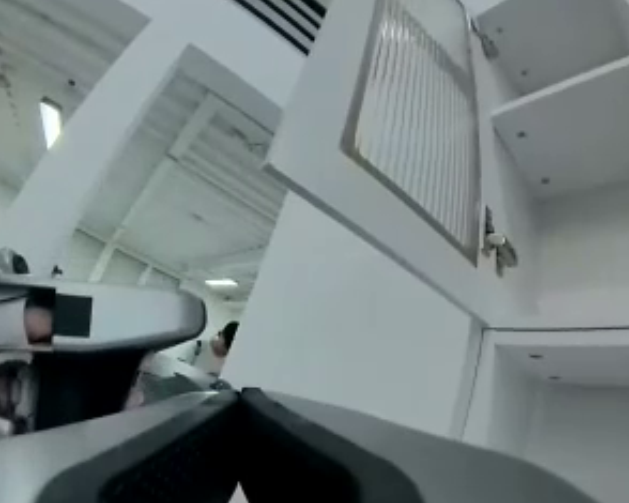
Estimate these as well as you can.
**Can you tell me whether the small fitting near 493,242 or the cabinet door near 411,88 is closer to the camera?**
Looks like the cabinet door.

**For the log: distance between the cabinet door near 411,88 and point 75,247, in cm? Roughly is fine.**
About 523 centimetres, straight-line.

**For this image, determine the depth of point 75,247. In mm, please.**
Somewhere near 4038 millimetres.

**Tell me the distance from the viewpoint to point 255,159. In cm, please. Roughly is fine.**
Somewhere near 235 centimetres.

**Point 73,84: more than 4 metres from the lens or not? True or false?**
False.

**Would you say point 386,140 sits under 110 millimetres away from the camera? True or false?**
False.

